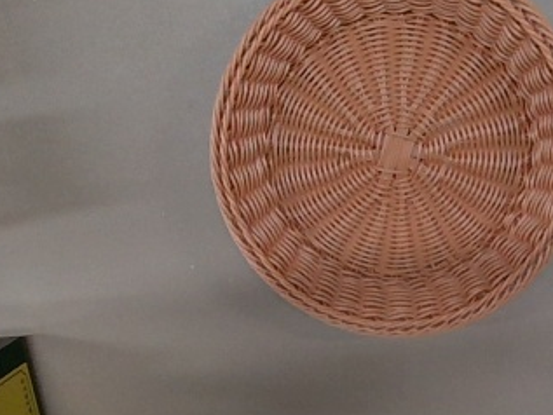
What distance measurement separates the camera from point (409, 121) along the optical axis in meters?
0.563

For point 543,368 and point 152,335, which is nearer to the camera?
point 543,368

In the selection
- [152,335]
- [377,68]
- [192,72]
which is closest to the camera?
[377,68]

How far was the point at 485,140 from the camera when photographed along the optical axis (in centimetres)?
55.3

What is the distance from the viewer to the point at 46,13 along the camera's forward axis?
61.8cm

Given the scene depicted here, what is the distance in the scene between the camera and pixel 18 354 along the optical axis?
0.646 metres

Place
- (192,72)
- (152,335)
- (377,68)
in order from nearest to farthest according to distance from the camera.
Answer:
(377,68)
(192,72)
(152,335)

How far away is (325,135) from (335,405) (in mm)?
251

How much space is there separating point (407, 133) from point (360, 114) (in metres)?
0.042

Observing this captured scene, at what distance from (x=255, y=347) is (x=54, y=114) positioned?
0.268 metres

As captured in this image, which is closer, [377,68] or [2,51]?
[377,68]

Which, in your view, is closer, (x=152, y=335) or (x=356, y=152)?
(x=356, y=152)

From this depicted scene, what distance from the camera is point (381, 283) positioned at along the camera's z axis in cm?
58.0

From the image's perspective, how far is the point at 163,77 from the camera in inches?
23.93

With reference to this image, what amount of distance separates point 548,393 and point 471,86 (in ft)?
0.941

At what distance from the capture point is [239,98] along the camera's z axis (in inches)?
21.67

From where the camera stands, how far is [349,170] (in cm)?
57.9

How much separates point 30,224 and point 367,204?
30.5 cm

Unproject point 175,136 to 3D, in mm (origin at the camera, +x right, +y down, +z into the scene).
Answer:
(-85, -59, 613)

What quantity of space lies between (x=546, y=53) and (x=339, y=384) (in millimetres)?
337

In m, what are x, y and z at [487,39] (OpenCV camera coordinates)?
(0.166, -0.132, 0.535)

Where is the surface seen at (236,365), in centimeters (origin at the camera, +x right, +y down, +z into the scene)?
(-3.7, 14.9, 63.4)

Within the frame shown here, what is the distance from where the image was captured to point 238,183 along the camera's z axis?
1.852 ft
